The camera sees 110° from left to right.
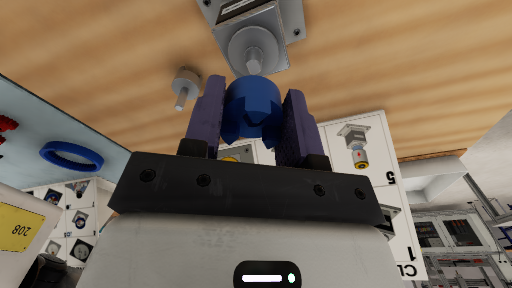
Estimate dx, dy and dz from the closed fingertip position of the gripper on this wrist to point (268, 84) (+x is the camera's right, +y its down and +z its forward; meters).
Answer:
(0.010, -0.009, -0.016)

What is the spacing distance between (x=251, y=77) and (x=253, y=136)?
4.1 cm

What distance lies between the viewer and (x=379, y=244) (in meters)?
0.062

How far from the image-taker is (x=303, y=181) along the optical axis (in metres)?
0.070

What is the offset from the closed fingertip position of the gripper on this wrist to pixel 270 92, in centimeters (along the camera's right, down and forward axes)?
(1.1, -0.3, -1.9)

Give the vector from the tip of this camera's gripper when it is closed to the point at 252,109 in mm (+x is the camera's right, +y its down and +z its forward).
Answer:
(0, 10, -32)

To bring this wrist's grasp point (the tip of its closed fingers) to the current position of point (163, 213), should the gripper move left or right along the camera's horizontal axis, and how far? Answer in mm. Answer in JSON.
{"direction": "left", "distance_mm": 26}

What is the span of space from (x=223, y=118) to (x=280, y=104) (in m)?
0.038

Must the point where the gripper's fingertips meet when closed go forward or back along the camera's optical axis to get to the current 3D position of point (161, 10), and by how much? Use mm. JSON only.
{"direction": "forward", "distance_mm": 89}

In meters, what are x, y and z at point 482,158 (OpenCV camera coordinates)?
(2.538, 0.162, 2.029)

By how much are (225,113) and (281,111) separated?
3.5 centimetres

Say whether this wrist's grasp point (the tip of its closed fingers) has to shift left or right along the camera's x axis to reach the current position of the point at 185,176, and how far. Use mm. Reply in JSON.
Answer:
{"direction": "left", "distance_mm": 22}

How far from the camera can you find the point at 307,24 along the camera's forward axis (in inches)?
9.03

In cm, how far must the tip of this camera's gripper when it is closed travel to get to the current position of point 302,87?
20.8

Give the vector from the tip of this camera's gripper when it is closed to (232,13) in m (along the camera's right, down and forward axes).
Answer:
(-0.019, -0.089, 0.035)

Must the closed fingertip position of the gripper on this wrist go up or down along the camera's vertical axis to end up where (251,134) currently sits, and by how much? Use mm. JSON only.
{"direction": "down", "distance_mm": 21}

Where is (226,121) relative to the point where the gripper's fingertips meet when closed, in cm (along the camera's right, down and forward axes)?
(-1.7, 1.3, -1.0)

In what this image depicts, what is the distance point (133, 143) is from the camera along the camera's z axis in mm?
442

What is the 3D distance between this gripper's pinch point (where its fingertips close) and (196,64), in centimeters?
19.3

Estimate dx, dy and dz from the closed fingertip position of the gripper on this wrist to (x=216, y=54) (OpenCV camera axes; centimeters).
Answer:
(-5.5, -10.1, 13.3)
